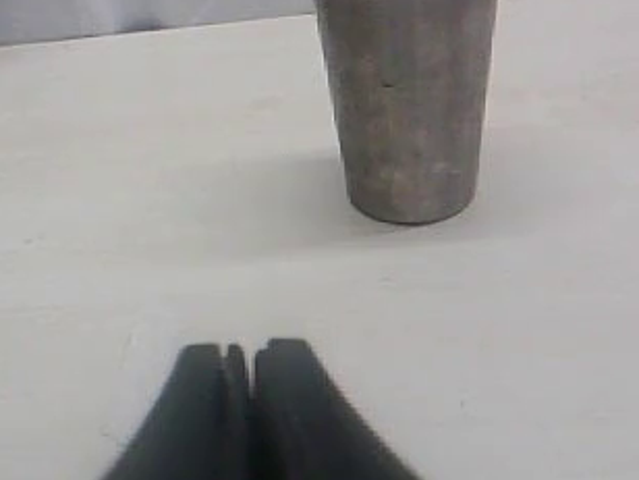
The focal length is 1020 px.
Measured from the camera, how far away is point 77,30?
68.8 centimetres

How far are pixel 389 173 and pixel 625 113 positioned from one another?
15.4 centimetres

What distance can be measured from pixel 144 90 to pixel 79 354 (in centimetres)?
23.8

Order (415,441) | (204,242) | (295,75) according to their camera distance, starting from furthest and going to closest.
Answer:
(295,75), (204,242), (415,441)

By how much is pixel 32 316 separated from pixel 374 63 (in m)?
0.182

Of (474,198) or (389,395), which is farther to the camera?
(474,198)

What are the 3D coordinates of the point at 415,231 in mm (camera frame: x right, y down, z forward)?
(43, -4, 467)

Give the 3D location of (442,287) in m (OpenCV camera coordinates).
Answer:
(0.051, 0.020, 0.433)

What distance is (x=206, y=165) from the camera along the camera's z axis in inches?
20.82

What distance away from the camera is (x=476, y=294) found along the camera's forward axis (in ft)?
1.407

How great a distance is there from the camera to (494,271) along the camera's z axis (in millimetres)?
439

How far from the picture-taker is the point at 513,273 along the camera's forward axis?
43.7cm

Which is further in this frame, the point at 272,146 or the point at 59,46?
the point at 59,46

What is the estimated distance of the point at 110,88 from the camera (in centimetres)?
61.4

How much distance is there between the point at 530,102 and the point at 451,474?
0.865 feet

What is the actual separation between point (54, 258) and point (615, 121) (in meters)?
0.289

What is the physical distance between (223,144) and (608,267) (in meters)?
0.212

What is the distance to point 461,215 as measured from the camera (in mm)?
475

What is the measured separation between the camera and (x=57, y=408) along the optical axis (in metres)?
0.389

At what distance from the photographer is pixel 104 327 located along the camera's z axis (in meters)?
0.426

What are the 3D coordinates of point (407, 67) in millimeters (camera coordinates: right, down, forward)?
(36, -71, 421)

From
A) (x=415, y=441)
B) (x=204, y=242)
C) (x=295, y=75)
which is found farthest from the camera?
(x=295, y=75)

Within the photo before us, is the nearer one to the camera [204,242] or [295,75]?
[204,242]
